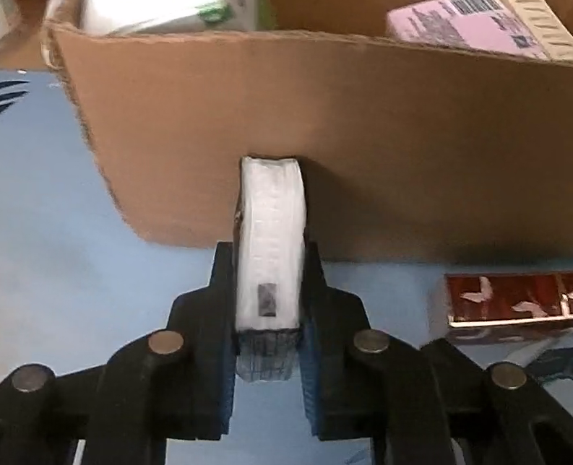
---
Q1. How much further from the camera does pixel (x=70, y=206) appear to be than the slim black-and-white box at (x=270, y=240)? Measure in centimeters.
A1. 8.6 cm.

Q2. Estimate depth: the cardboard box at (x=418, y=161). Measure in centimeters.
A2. 11.8 cm.

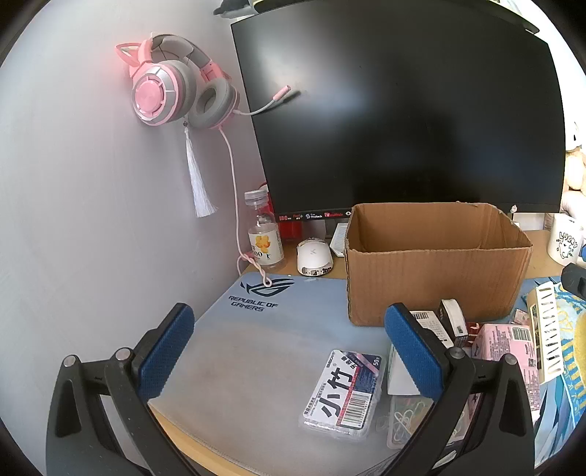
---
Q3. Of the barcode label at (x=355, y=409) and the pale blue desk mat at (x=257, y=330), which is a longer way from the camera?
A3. The pale blue desk mat.

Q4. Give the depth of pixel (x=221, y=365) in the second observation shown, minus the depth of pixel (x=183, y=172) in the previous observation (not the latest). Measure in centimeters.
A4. 9.2 cm.

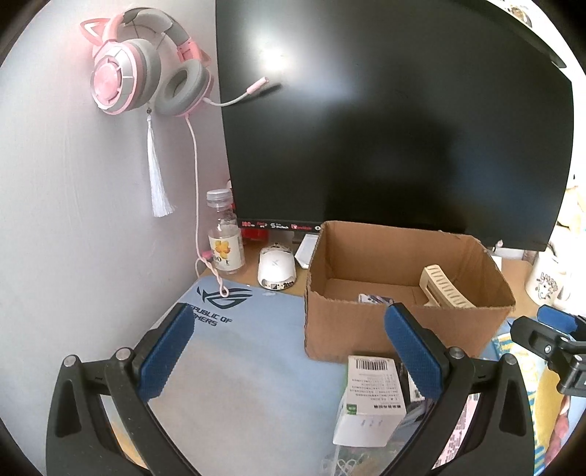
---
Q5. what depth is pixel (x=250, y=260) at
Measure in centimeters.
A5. 42.0 cm.

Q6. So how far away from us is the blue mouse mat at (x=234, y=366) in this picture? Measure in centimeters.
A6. 22.4 cm.

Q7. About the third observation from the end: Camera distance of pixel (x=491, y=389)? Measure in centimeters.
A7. 7.2 cm.

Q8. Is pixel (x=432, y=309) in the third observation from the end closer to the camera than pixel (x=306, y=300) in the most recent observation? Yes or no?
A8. Yes.

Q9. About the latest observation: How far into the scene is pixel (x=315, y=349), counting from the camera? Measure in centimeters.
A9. 21.7 cm.

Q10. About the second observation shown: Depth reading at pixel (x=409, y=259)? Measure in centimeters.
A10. 18.5 cm.

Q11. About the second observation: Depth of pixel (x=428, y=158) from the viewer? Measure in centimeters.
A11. 26.9 cm.

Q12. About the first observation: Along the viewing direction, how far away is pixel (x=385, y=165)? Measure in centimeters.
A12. 12.1 cm.

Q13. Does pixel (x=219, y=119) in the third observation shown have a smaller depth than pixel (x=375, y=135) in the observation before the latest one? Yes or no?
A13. No.

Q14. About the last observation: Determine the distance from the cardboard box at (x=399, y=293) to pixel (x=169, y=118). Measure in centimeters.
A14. 44.6 cm.

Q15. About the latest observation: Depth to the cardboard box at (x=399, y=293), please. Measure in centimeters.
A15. 31.1 cm.

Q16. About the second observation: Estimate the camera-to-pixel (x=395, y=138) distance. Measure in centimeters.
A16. 27.0 cm.

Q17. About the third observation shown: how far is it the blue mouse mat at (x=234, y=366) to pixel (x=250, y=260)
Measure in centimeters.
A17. 22.3 cm.

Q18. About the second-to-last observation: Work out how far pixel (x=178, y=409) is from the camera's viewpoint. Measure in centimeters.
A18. 16.8 cm.

